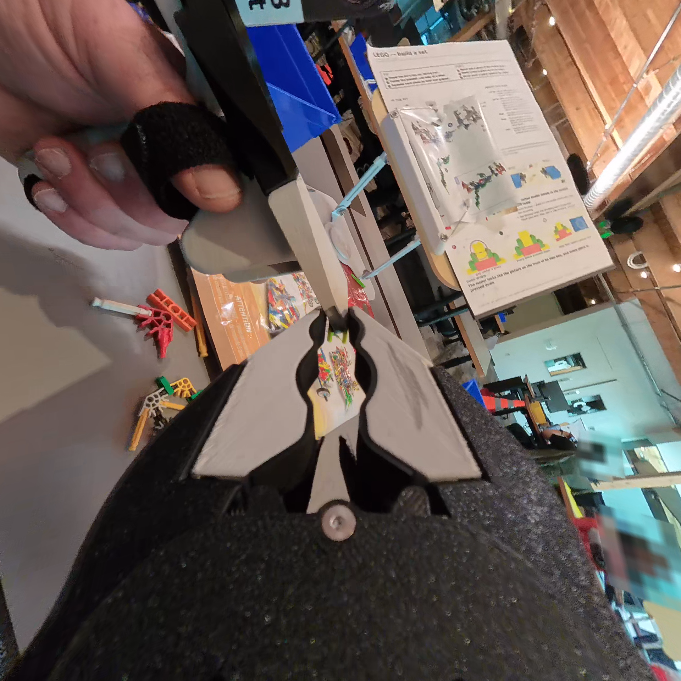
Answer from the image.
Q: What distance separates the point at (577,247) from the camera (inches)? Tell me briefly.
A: Roughly 17.8 inches from the viewpoint.
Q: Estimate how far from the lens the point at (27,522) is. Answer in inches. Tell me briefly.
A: Around 5.3 inches.
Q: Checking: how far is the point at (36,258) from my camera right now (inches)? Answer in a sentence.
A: The camera is 6.7 inches from the point at (36,258).
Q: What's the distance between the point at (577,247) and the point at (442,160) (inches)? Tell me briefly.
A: 10.1 inches or so.
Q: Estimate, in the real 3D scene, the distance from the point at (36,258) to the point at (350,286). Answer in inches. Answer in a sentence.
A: I'd say 15.3 inches.
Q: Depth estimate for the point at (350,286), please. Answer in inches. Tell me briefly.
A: Close to 19.8 inches.
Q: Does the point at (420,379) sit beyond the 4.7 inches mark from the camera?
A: nope
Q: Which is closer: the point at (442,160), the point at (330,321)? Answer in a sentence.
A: The closer one is the point at (330,321).
